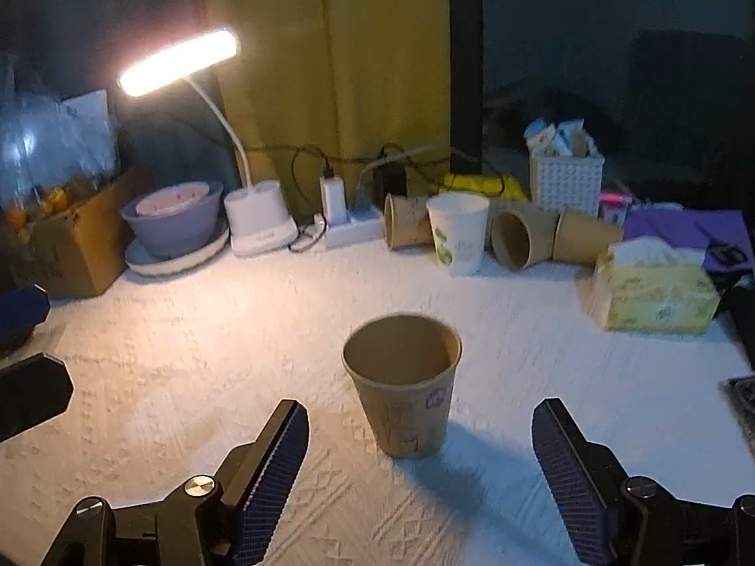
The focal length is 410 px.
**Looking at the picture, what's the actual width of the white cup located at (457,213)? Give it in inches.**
2 in

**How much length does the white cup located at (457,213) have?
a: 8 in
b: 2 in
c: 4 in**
c

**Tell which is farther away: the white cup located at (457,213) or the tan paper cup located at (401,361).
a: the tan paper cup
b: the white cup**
b

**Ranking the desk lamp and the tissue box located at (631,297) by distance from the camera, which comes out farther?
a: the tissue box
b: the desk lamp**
b

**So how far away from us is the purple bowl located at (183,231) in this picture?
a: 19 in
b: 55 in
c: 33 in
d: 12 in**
a

